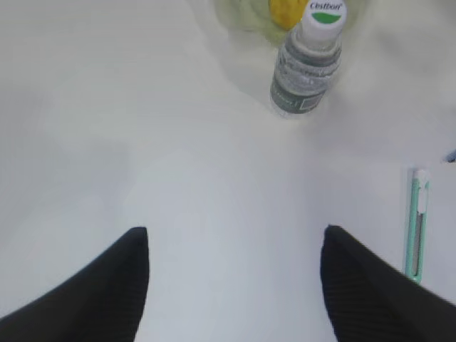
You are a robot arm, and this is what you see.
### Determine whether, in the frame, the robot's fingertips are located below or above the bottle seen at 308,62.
below

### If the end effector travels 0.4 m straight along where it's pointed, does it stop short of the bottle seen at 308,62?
no

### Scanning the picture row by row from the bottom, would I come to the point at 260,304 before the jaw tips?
yes

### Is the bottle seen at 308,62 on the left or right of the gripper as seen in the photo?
right

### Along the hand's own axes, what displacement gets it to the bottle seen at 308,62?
0.066 m to the right, 0.042 m up, 0.219 m forward

